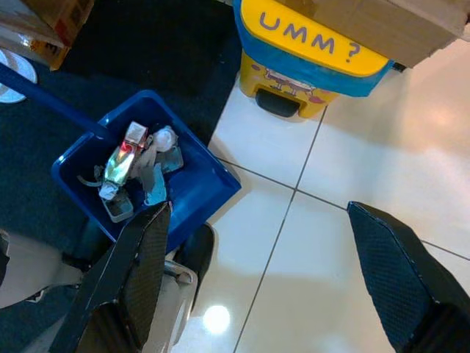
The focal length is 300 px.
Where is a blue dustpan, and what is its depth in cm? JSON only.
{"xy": [203, 185], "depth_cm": 67.0}
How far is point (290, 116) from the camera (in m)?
0.674
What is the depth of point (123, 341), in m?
0.073
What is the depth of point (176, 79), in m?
0.690
